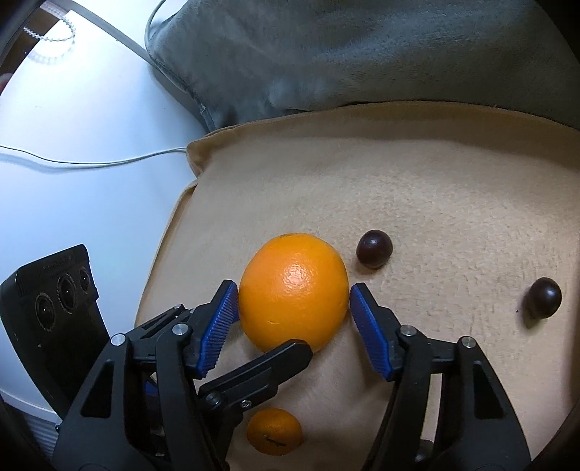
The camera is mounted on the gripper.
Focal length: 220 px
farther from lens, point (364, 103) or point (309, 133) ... point (309, 133)
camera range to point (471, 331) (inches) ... 3
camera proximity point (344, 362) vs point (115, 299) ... point (344, 362)
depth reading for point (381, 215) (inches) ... 6
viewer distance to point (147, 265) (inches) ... 11
